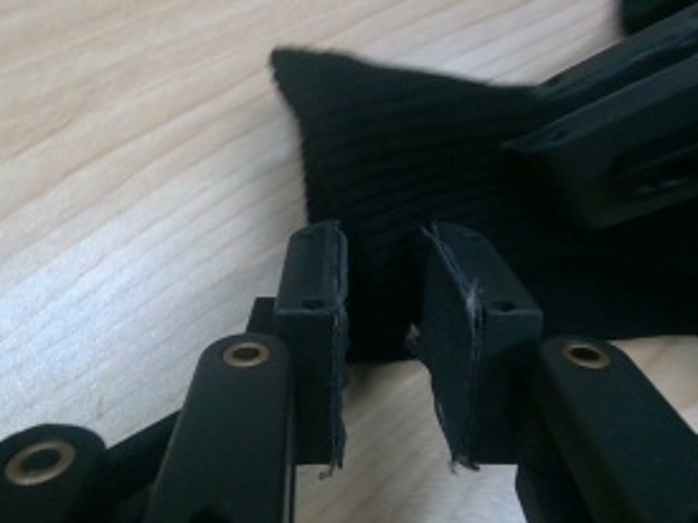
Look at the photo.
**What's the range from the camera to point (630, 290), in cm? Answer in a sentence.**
The range from the camera to point (630, 290) is 10.8 centimeters.

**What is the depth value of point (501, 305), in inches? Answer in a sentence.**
Seen from the camera, point (501, 305) lies at a depth of 2.9 inches.

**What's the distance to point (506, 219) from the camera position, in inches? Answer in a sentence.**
The distance between the lens and point (506, 219) is 4.2 inches.

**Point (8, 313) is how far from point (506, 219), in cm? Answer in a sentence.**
The straight-line distance between point (506, 219) and point (8, 313) is 10.9 centimeters.

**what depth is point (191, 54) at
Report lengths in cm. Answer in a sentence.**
Point (191, 54) is at a depth of 15.3 centimeters.

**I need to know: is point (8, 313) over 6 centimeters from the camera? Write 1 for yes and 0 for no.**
1

